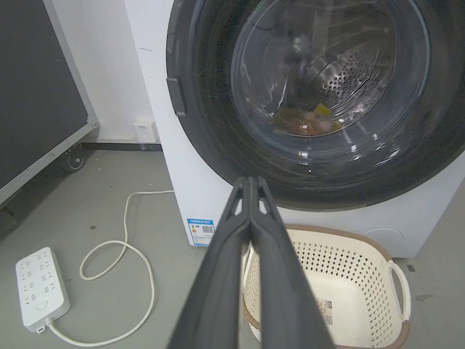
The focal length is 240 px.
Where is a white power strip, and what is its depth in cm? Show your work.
Position in the image: (43, 297)
Opposite edges: (19, 297), (63, 283)
Size in pixels = √((63 - 19)² + (297 - 283)²) = 46 px
True size ≈ 11.3 cm
Depth = focal length × true size / size in pixels = 240 × 11.3 / 46 = 59.0 cm
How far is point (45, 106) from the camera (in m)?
0.848
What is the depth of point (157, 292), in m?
0.601
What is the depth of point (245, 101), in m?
0.437
